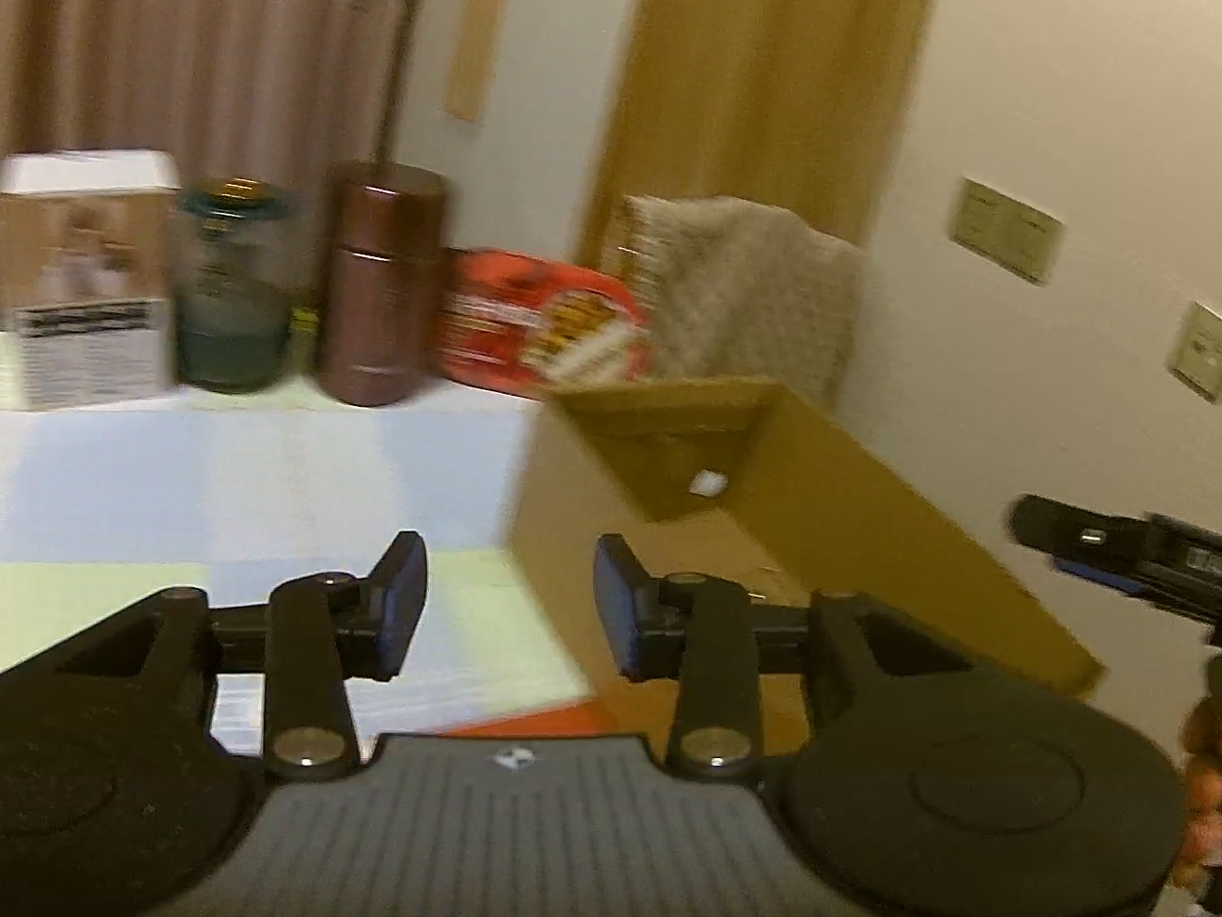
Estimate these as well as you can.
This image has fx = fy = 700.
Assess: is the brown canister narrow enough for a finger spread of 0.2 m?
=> yes
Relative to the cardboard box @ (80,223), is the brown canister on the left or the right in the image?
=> right
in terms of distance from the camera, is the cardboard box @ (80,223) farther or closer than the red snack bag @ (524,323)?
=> closer
